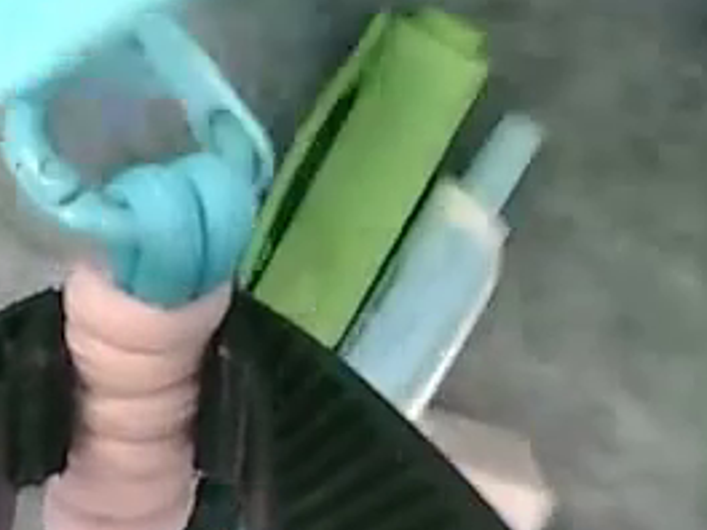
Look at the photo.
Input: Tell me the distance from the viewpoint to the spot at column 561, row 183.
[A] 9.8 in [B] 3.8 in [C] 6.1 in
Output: [C]
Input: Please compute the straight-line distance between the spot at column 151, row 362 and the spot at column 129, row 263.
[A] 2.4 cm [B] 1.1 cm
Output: [B]
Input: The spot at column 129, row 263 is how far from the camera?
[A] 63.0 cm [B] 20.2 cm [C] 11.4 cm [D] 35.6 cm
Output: [C]
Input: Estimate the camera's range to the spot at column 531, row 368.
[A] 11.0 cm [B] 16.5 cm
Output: [B]
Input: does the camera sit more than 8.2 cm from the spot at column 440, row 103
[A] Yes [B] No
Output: [A]
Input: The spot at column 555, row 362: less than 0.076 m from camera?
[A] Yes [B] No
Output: [B]
